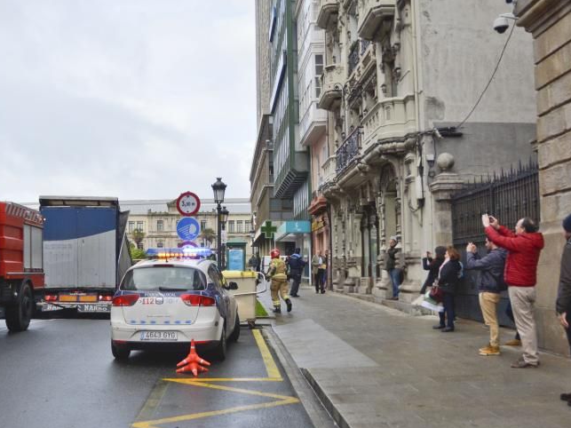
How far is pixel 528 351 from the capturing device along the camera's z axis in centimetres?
859

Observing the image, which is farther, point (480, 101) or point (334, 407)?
point (480, 101)

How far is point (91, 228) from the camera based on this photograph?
1730cm

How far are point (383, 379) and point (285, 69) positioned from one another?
1646 inches

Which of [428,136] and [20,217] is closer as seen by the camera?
[20,217]

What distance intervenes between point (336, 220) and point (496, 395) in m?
23.2

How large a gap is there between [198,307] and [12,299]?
583cm

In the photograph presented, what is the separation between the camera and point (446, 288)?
42.8 ft

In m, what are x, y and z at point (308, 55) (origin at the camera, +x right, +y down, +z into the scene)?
(1.21, -8.56, 36.81)

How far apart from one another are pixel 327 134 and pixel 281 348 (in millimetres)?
21205

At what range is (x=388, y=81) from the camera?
818 inches

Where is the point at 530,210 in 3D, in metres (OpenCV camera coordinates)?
(4.21, -0.07, 12.11)

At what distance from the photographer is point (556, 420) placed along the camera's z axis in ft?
19.5

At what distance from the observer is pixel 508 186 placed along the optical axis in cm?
1297

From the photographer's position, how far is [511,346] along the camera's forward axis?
35.1ft

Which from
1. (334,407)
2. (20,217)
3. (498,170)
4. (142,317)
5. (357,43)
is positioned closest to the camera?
(334,407)

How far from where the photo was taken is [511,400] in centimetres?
675

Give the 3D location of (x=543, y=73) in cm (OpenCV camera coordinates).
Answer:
(377, -206, 1032)

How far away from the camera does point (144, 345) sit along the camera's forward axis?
31.1 feet

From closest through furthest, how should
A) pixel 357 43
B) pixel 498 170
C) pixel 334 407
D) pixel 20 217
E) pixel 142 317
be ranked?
pixel 334 407
pixel 142 317
pixel 20 217
pixel 498 170
pixel 357 43

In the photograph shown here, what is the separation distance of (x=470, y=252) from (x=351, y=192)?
51.5ft

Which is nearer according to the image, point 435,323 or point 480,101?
point 435,323

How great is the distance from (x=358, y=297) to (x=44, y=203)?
11.2 meters
